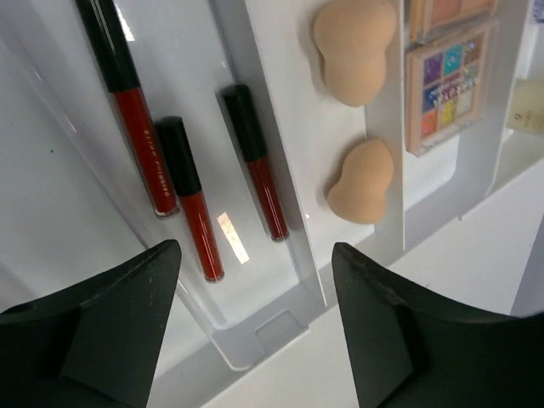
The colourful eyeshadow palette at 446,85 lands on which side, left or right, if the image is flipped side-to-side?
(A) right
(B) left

(B) left

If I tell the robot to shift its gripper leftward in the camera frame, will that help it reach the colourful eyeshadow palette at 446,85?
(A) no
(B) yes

(A) no

